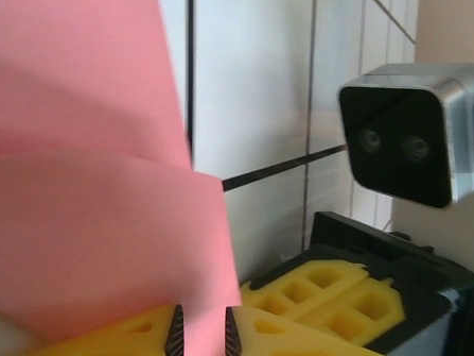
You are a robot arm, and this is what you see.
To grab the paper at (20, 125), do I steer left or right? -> left
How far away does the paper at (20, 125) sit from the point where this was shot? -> around 7.0cm
